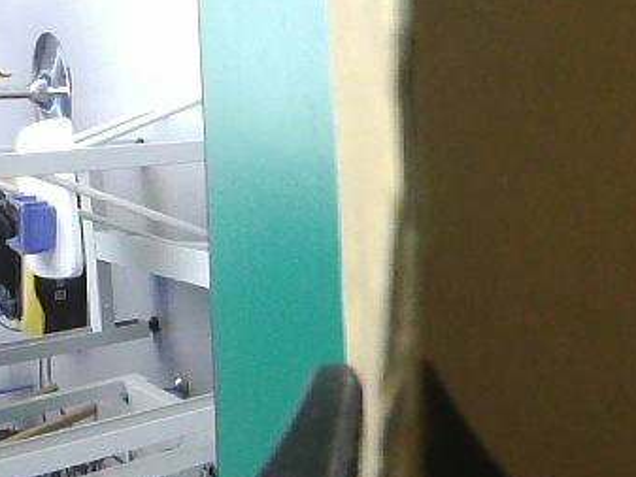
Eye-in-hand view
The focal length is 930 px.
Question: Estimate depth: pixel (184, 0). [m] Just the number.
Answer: 2.460

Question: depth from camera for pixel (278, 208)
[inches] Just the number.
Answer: 20.5

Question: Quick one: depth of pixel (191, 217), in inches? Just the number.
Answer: 95.3

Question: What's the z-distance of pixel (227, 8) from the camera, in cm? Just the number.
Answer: 54.4

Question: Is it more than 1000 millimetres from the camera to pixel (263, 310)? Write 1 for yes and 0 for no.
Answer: 0

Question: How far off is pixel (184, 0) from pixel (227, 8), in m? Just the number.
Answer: 2.001

